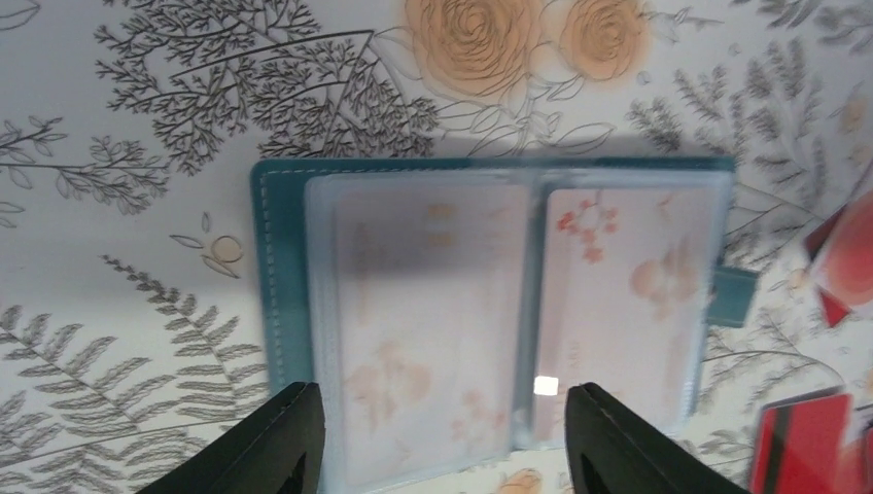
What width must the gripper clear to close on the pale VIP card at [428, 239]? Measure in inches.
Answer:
around 2.1in
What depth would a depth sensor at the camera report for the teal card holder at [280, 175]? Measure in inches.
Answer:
around 4.5in
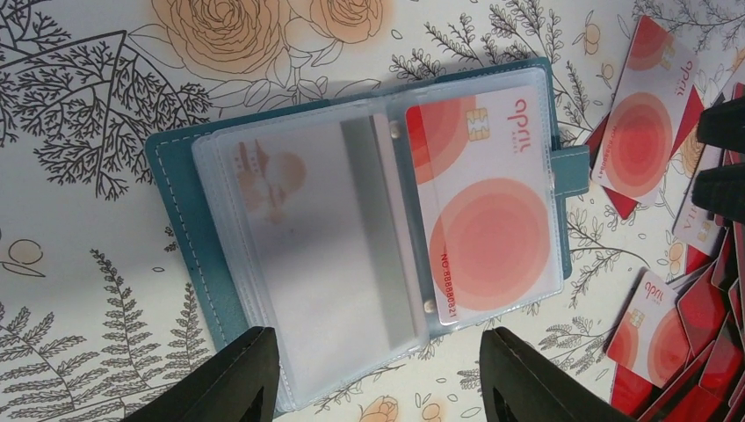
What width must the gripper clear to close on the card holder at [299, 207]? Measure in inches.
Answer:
around 3.7in
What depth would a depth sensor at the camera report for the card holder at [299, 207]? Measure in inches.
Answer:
around 4.8in
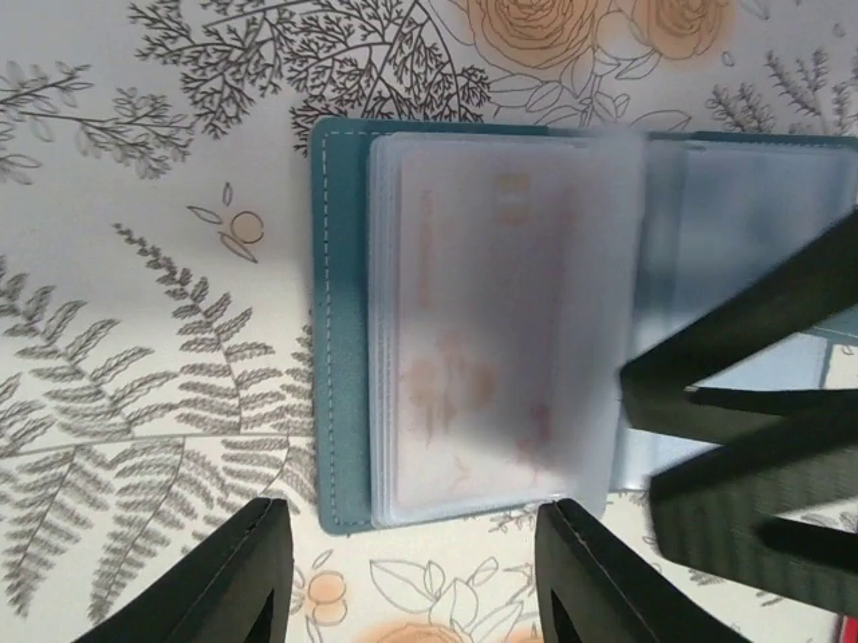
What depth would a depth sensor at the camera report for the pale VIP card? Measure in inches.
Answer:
around 5.4in
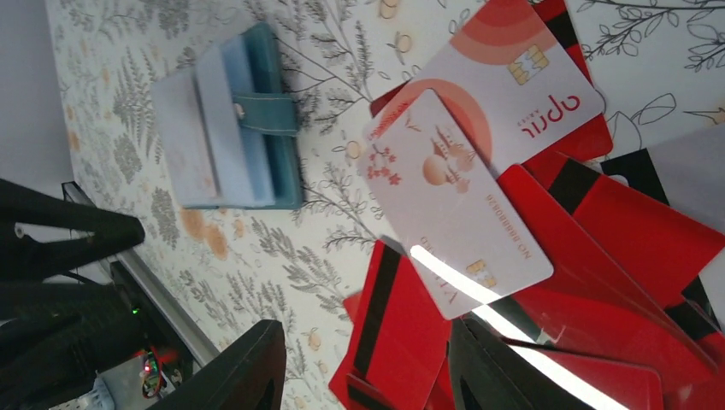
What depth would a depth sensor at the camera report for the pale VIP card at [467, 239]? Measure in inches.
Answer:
around 5.9in
